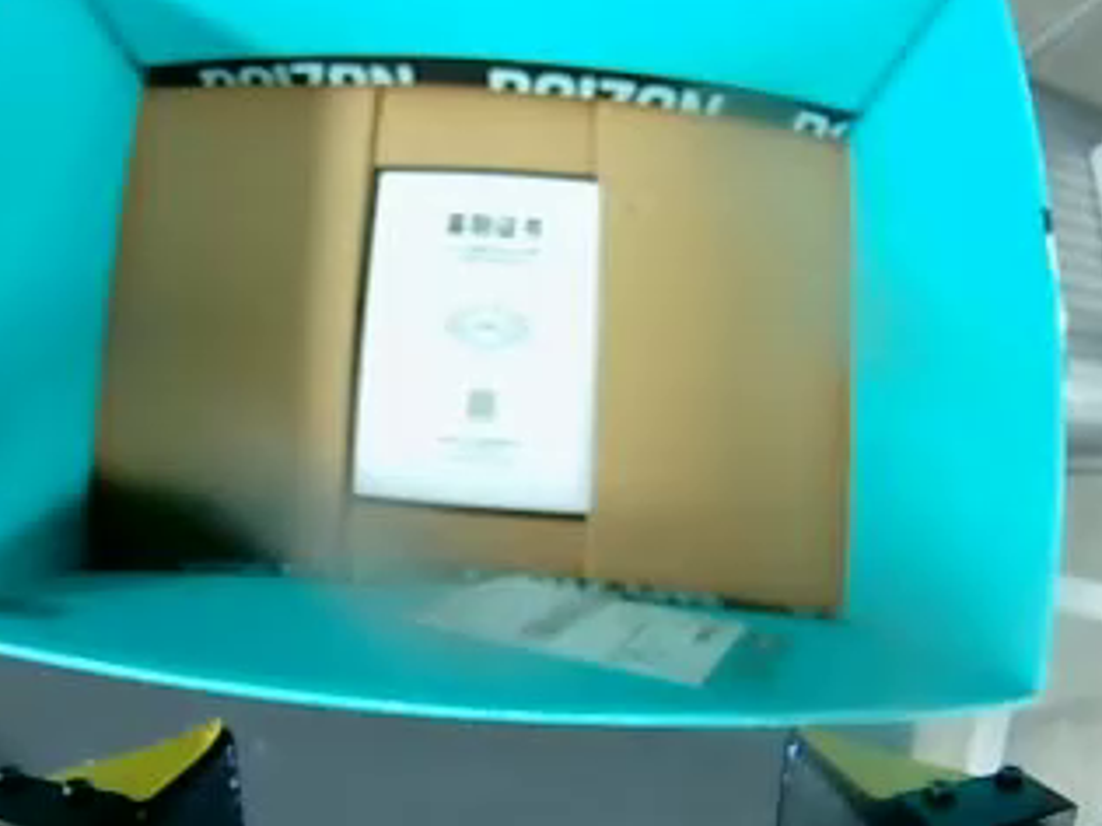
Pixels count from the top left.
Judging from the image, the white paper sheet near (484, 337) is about 165mm long.
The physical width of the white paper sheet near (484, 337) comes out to 111mm.
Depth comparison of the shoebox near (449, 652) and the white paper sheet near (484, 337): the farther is the white paper sheet.
